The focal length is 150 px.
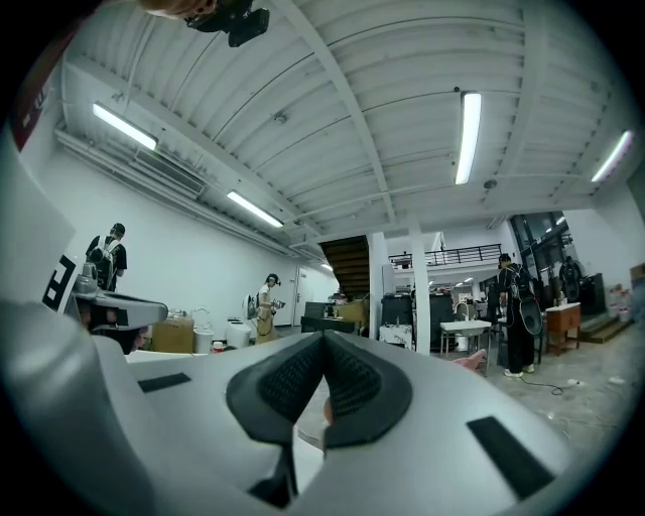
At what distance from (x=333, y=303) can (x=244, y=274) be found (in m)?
2.300

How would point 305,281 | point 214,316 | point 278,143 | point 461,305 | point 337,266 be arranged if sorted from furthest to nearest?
point 305,281, point 337,266, point 214,316, point 461,305, point 278,143

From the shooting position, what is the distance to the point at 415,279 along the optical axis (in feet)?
7.796

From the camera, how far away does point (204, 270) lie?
269.2cm

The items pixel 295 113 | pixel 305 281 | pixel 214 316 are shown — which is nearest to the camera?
pixel 295 113

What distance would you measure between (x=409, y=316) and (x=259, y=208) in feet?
10.704

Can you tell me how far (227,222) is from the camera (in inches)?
111.11

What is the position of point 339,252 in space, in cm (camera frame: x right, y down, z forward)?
(38.9, -4.3, 424.5)

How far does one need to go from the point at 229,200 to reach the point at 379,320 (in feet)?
13.061

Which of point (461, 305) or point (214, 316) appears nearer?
point (461, 305)

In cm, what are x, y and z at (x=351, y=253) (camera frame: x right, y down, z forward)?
(70.7, -1.4, 410.3)

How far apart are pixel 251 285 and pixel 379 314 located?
3.160 m

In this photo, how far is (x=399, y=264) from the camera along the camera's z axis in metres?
7.858

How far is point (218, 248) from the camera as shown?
301.5 cm

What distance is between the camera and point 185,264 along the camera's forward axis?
2382mm

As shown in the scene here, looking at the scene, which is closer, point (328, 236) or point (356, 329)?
point (356, 329)

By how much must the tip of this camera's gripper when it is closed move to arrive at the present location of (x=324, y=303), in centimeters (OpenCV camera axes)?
(-2.0, 105.4, 317.2)

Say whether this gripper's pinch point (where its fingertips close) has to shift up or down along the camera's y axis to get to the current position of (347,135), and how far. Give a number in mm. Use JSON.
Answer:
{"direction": "up", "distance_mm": 1419}

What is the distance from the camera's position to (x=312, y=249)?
186.20 inches

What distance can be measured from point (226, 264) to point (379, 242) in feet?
12.824

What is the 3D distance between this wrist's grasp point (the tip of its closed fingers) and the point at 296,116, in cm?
194.4

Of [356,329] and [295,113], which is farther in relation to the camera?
[356,329]

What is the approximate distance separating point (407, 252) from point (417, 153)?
22.929 feet

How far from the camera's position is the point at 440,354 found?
6.064 feet

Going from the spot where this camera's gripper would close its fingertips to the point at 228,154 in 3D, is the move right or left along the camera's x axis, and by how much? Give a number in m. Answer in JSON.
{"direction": "left", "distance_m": 1.336}

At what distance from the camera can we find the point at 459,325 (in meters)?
1.801

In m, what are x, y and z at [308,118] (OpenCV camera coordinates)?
(-0.175, -1.451, 1.307)
